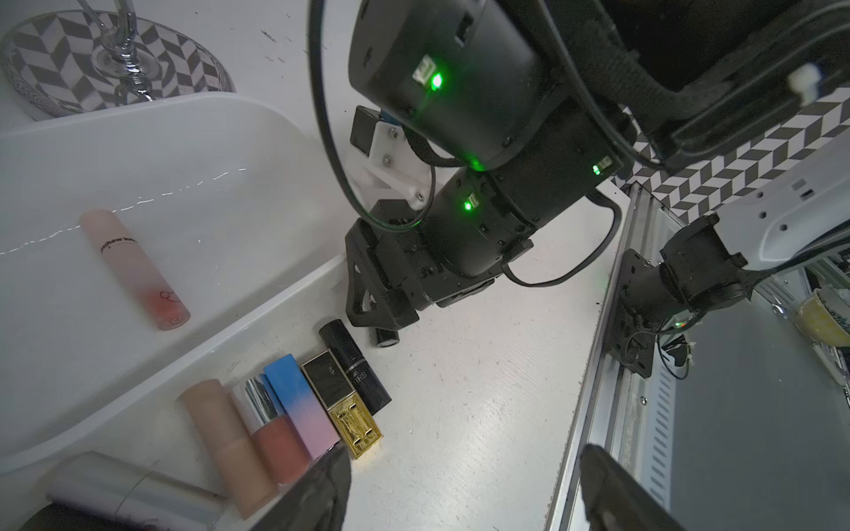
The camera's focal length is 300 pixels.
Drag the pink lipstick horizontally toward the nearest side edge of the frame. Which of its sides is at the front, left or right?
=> Left
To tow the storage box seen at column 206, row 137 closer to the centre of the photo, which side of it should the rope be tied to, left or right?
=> Right
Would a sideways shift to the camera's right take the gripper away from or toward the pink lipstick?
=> Away from
